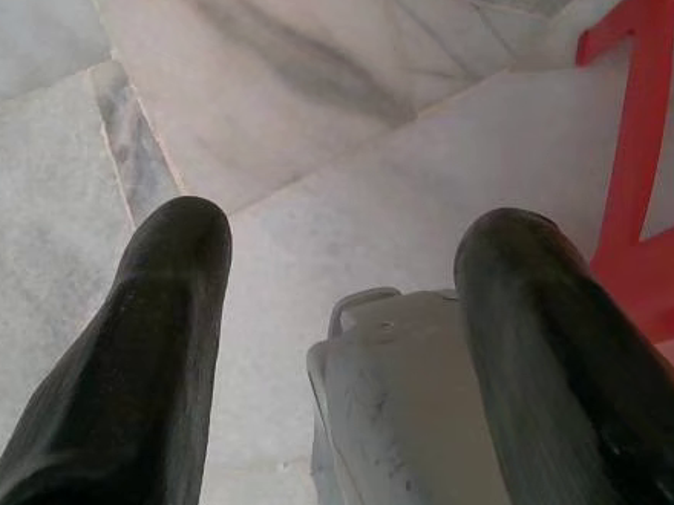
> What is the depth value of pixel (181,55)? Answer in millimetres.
597 mm.
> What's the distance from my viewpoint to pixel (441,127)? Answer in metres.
0.590 m.
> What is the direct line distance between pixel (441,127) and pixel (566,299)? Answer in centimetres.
53.5 cm.
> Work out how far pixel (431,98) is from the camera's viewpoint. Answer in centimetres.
59.6 cm.
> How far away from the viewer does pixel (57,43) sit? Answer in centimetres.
59.4 cm.
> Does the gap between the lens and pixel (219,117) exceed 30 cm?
Yes.
